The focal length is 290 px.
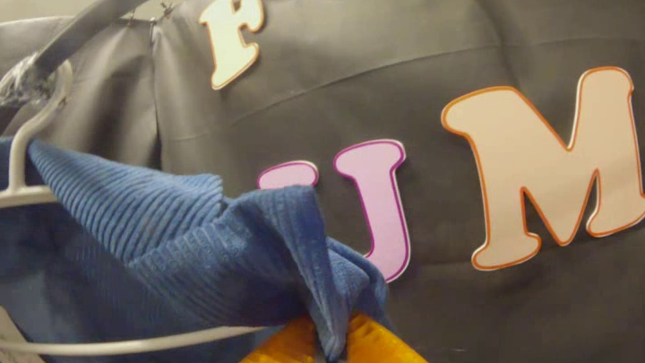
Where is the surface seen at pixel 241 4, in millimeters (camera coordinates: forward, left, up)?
(593, 214, 525)

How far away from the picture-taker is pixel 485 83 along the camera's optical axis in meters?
0.35

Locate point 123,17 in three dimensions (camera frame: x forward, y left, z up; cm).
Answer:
(68.5, 73.2, 68.5)

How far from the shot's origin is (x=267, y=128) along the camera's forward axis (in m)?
0.56

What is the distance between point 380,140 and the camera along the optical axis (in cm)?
44.8

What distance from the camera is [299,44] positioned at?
20.38 inches

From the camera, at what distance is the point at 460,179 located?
39.3cm

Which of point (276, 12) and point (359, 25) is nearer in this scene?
point (359, 25)

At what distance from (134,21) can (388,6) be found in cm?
91.6

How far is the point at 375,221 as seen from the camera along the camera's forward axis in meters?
0.46

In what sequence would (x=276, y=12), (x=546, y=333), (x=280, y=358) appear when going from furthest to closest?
(x=276, y=12), (x=546, y=333), (x=280, y=358)

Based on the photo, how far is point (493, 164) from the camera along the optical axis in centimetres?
36.0

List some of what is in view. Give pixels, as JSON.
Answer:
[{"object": "paper tag", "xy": [22, 361]}, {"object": "sweater", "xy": [184, 245]}, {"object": "white hanger", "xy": [18, 166]}]

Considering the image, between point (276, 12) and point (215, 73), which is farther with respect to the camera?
point (215, 73)

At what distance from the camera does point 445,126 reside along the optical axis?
0.38 m

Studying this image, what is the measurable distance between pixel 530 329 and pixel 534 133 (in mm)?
379

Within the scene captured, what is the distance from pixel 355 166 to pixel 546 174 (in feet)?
1.00

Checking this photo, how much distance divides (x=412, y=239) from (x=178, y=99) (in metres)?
0.71
